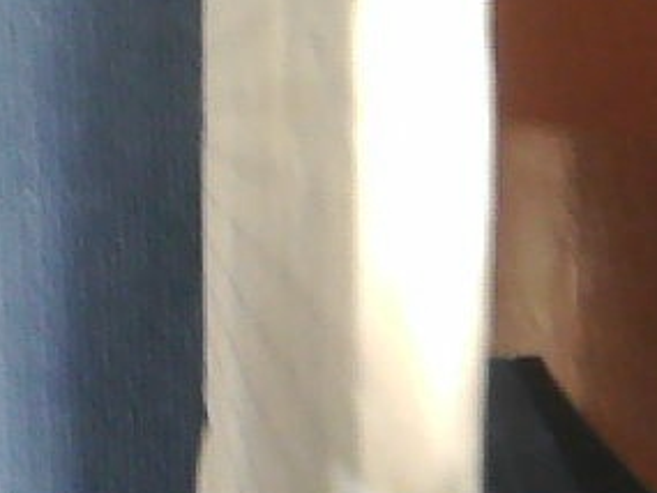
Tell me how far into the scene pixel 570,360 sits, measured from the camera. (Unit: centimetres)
roughly 21.1 cm
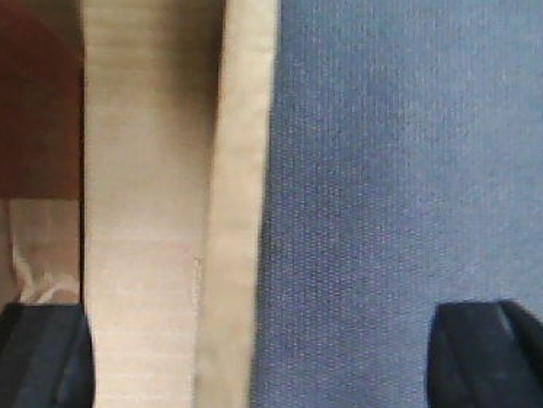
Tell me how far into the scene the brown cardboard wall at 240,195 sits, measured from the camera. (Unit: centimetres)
roughly 8.2 cm
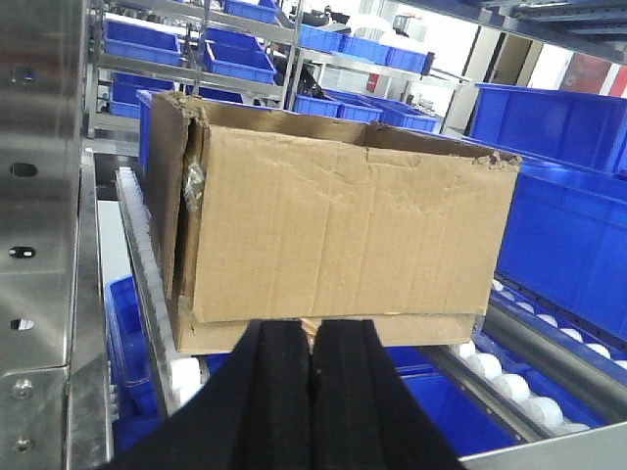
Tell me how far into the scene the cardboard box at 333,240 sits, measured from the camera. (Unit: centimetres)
roughly 40.6 cm
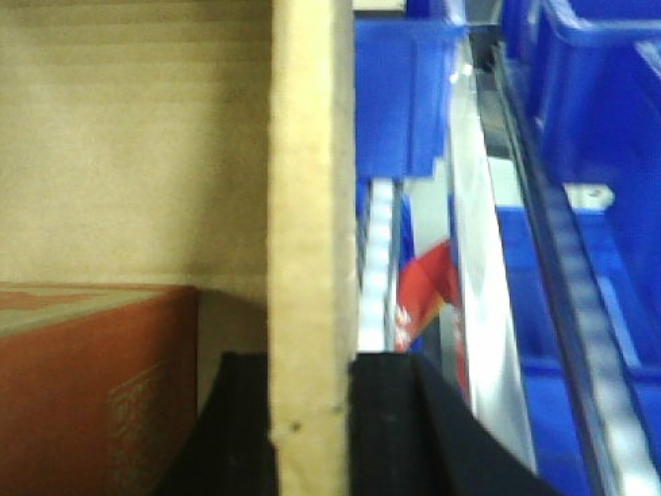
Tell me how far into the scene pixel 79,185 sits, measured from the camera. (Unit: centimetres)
roughly 26.1 cm
